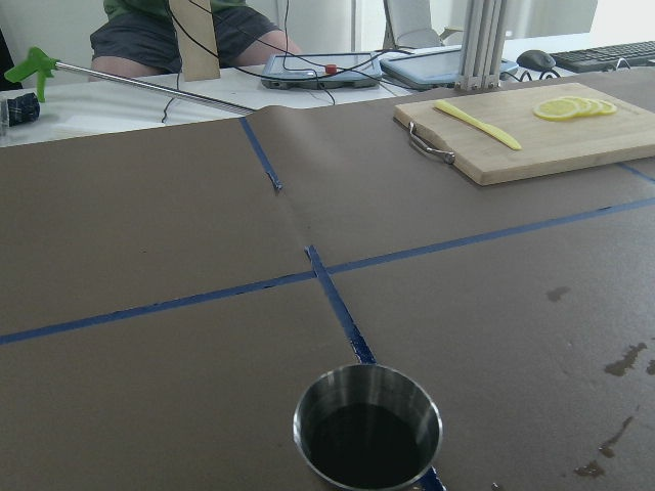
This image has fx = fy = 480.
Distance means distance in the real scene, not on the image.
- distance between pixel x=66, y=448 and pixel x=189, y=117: 84.6 centimeters
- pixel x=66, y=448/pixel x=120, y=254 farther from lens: pixel x=120, y=254
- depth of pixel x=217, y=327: 35.4 centimeters
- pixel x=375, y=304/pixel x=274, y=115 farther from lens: pixel x=274, y=115
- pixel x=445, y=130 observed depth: 61.4 centimeters
